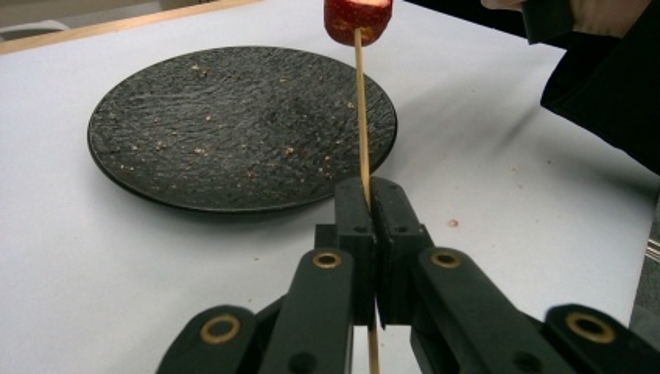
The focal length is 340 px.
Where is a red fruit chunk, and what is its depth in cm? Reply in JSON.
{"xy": [368, 17], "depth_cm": 16.5}
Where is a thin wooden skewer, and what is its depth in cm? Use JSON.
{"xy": [372, 356], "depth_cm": 8.7}
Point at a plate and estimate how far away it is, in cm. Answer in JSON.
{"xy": [223, 131], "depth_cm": 24.1}
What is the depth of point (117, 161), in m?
0.194
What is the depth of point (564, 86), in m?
0.253
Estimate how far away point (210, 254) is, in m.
0.179
